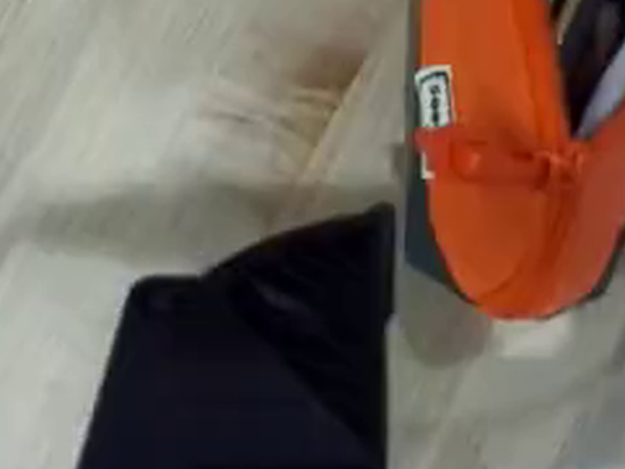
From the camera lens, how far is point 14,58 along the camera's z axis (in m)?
0.357

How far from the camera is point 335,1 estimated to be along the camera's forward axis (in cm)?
36.0

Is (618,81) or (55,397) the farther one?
(55,397)

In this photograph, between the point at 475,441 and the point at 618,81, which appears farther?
the point at 475,441

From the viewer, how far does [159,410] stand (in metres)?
0.127

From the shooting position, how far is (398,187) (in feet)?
1.175

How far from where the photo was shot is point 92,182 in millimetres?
356

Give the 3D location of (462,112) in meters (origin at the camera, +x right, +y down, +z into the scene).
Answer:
(0.049, -0.040, 0.302)

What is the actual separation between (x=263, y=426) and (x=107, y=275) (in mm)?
242

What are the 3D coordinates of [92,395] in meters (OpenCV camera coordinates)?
(-0.078, 0.058, 0.353)

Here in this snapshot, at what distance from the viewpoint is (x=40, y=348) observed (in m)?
0.353

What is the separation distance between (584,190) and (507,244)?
0.034 metres

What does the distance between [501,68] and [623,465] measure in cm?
17.1

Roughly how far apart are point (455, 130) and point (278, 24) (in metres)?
0.092

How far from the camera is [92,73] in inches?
14.08

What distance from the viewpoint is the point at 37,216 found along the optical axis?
35.5 cm

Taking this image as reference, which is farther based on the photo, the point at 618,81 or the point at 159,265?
the point at 159,265

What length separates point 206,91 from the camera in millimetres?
358

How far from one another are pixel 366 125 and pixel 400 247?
4.8cm

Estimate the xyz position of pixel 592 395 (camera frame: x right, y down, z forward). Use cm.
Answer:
(10.8, 6.2, 35.7)

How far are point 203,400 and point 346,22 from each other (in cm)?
25.6
